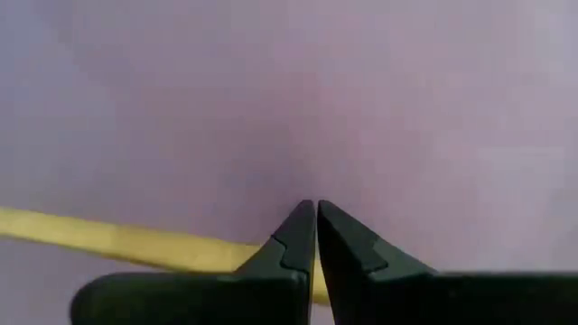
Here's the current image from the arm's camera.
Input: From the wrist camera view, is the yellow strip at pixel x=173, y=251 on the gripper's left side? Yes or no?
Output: Yes
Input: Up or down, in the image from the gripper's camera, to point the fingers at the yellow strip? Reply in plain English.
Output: It's down.
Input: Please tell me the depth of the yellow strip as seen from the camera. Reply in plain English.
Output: Its depth is about 11cm.
